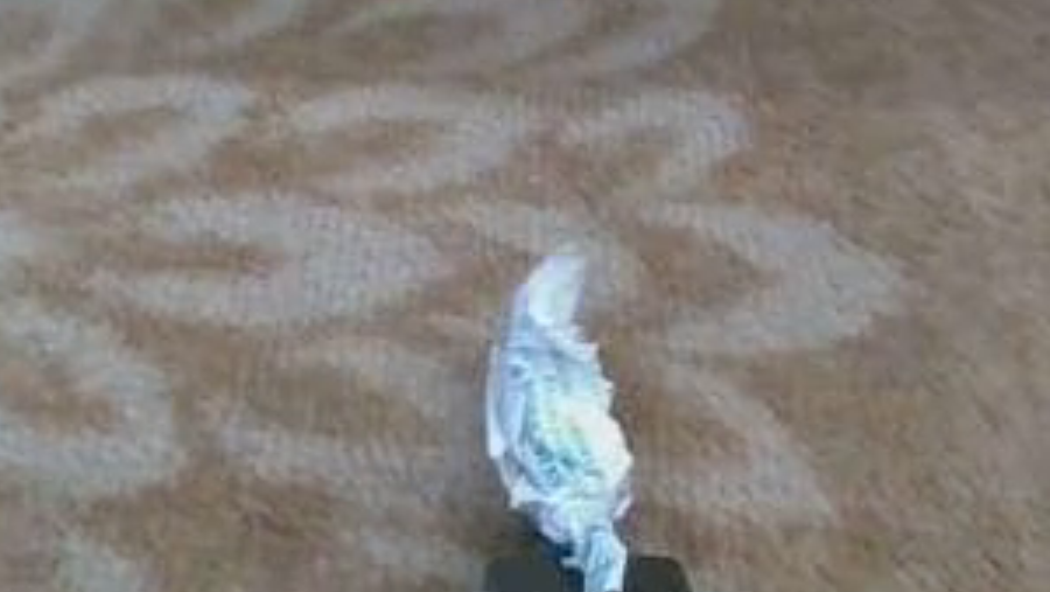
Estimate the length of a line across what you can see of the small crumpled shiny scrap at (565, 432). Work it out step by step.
Physical span ≈ 2.1 cm
Edge pixels: (487, 452), (617, 420)
Span in pixels = √((617 − 487)² + (452 − 420)²) = 134 px
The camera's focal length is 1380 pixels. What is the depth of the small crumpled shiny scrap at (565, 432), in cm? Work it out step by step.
Depth = focal length × physical span ÷ span in pixels = 1380 × 2.1 ÷ 134 = 21.6 cm
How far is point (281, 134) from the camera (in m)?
0.295
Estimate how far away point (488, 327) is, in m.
0.259
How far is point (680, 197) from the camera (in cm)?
28.8
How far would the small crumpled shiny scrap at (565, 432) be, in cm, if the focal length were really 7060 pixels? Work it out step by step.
Depth = focal length × physical span ÷ span in pixels = 7060 × 2.1 ÷ 134 = 110.6 cm
